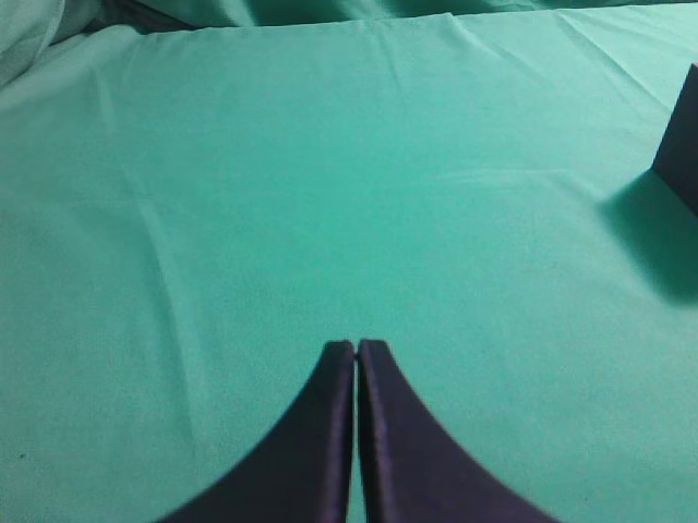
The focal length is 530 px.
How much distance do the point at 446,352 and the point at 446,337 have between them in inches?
0.40

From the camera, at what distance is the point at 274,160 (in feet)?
1.40

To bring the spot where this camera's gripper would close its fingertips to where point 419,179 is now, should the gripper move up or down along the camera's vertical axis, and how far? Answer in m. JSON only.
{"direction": "up", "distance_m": 0.080}

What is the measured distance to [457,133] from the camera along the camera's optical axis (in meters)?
0.44

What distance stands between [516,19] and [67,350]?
1.840 feet

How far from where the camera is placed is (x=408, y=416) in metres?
0.08

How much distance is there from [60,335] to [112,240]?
78mm

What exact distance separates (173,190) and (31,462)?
207mm

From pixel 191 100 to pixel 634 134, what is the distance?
0.38 metres

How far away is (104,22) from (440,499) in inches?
28.07

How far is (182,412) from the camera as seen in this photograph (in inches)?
10.41

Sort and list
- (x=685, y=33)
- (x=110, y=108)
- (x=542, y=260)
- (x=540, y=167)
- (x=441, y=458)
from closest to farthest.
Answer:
(x=441, y=458), (x=542, y=260), (x=540, y=167), (x=110, y=108), (x=685, y=33)

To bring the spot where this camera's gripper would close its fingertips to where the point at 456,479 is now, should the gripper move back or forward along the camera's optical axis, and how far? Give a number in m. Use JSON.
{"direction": "back", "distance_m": 0.053}

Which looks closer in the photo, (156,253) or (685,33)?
(156,253)

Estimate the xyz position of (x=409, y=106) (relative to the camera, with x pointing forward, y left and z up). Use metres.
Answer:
(0.479, -0.054, 0.123)

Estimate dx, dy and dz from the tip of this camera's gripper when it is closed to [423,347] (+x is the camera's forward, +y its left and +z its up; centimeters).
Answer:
(16.4, -3.7, -2.3)

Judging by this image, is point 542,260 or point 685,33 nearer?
point 542,260

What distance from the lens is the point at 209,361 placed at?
28.5cm

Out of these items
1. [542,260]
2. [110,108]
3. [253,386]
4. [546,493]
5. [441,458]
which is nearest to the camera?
[441,458]

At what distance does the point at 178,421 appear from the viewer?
0.856 ft

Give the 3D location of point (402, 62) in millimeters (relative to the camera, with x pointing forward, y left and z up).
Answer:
(541, -54, 182)

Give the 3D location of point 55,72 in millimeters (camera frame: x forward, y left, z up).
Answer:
(537, 291, 170)

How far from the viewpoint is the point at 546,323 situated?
0.960ft

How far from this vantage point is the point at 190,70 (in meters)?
0.55

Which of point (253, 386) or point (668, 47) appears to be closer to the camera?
point (253, 386)

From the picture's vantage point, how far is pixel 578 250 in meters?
0.33

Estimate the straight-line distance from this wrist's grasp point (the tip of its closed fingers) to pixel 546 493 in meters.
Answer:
0.15
